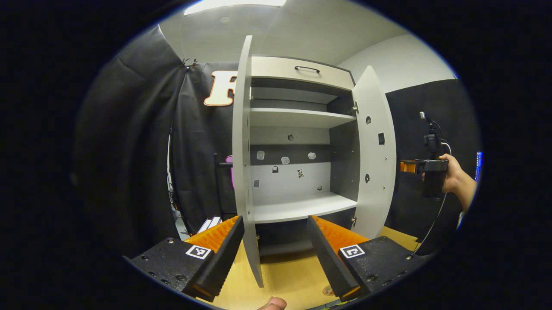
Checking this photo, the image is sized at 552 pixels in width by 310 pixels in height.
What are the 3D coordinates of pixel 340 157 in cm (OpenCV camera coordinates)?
(34.3, 0.4, 66.9)

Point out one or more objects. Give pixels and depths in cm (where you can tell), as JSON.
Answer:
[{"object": "lone grey cabinet", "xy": [297, 141], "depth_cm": 73.2}, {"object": "pale wood tabletop", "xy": [289, 275]}, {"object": "monitor", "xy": [478, 165]}]

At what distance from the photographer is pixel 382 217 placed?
340 millimetres

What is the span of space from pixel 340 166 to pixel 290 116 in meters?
0.394

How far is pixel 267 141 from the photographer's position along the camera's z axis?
0.701 metres

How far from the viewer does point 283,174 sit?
0.710m

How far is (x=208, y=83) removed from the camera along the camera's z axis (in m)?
0.690

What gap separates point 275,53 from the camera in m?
1.572

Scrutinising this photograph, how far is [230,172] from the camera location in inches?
29.94

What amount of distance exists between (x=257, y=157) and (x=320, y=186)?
406 millimetres

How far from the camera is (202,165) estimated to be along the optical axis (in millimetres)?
709

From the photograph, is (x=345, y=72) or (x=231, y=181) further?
(x=231, y=181)

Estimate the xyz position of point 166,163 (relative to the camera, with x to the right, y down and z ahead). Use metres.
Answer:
(-0.594, 0.044, 0.582)

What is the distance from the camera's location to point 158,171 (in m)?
0.524

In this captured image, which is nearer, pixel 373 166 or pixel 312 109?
pixel 373 166

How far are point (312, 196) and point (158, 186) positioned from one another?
32.55 inches

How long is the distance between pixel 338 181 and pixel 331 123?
1.150 ft
